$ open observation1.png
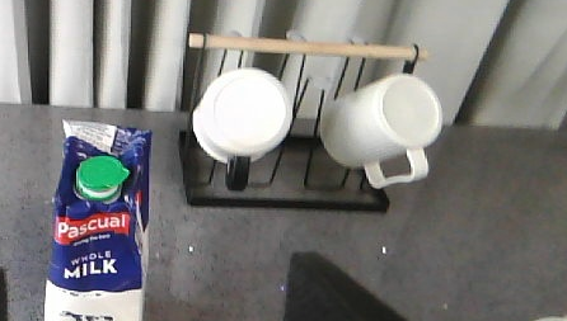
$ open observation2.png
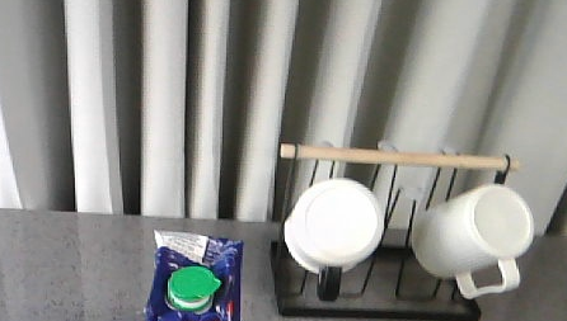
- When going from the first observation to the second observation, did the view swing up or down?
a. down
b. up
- b. up
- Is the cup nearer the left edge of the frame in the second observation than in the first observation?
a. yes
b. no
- b. no
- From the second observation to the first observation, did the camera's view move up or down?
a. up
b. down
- b. down
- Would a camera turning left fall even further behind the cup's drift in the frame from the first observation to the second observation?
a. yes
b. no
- a. yes
